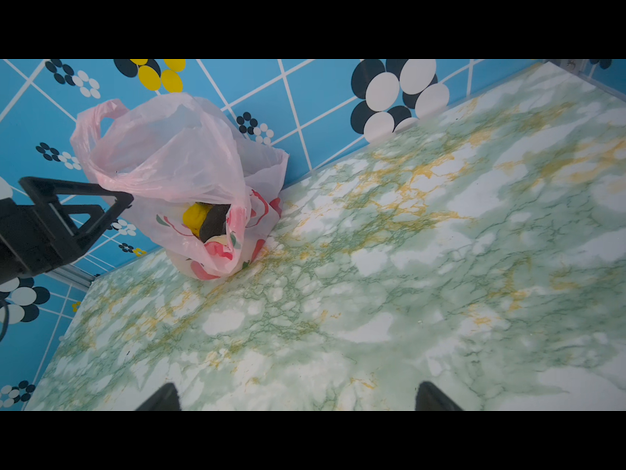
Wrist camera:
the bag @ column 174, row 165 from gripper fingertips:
260 millimetres.
